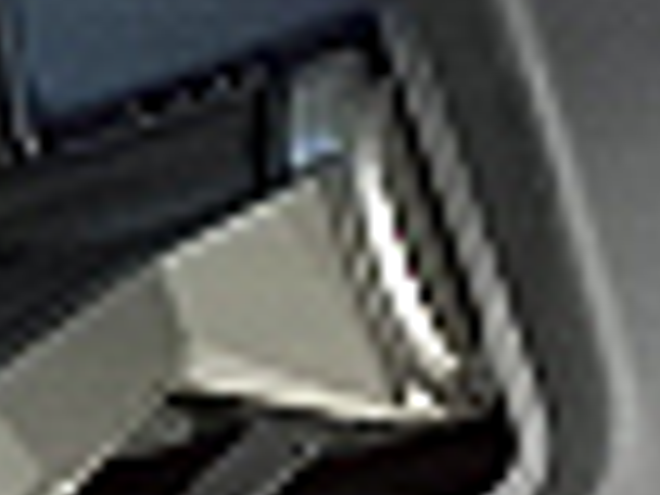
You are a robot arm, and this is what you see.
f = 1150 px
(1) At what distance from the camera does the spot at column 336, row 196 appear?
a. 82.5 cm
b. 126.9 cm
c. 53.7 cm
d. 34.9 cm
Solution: d
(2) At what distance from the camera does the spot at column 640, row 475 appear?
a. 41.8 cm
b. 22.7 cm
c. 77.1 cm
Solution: a
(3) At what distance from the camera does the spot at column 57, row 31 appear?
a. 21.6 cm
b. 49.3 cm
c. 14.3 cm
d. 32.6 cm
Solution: b
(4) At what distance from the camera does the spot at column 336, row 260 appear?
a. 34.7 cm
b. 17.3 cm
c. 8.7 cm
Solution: a
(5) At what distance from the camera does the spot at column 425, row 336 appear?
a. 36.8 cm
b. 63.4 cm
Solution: a
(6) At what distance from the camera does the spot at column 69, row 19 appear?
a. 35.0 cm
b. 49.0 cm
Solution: b
